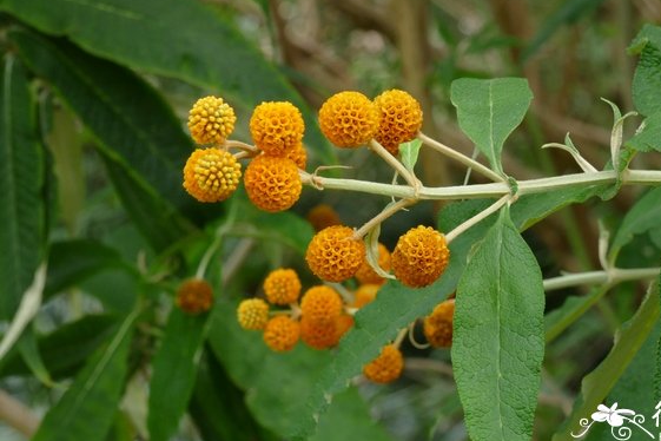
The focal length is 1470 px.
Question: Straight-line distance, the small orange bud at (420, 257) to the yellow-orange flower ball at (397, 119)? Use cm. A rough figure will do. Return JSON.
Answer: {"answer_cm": 4}

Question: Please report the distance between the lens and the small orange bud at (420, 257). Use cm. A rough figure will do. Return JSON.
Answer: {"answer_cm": 43}

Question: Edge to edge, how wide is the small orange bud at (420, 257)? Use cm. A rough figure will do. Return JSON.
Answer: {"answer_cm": 2}

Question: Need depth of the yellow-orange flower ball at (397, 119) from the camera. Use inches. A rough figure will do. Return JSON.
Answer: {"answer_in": 17}

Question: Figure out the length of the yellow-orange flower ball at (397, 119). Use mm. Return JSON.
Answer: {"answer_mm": 19}

